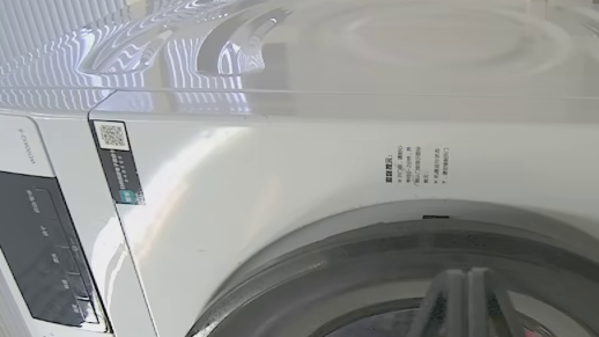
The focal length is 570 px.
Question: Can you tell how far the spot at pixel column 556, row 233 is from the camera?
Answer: 0.368 m

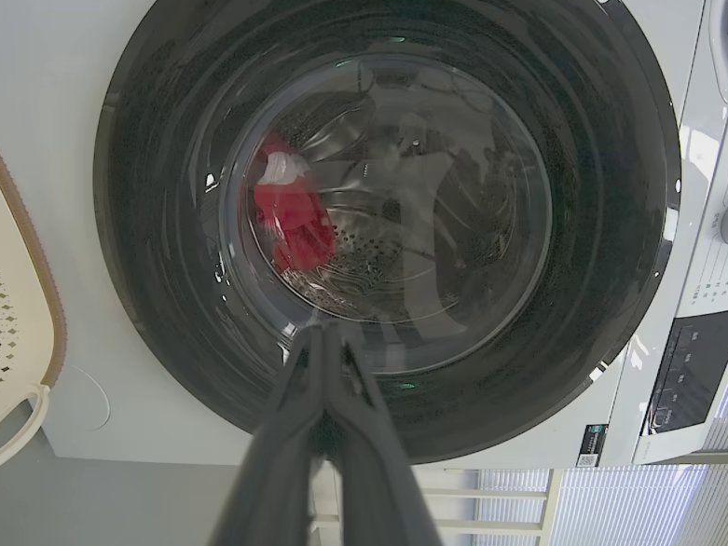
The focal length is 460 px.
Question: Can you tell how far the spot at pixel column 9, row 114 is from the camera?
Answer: 0.356 m

